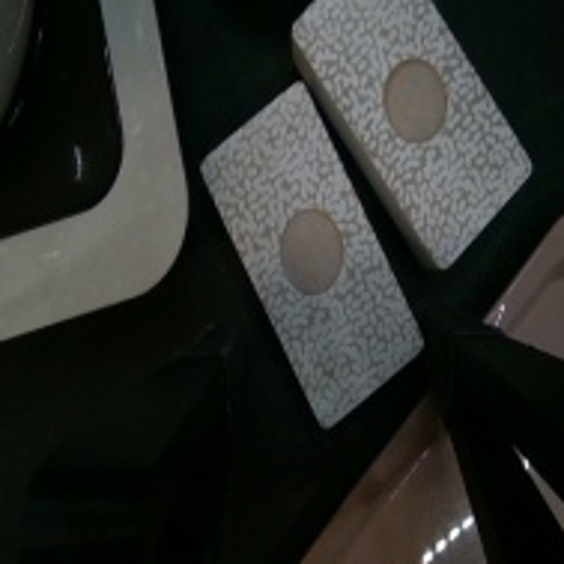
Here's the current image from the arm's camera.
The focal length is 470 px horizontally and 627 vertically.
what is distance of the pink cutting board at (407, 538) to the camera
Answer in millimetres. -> 171 millimetres
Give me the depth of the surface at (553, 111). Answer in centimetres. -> 17.3 centimetres
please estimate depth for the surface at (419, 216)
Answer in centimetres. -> 15.8 centimetres
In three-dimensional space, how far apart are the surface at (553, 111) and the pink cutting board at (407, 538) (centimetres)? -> 13.4 centimetres
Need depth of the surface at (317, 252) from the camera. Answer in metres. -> 0.161 metres
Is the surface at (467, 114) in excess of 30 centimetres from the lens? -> No
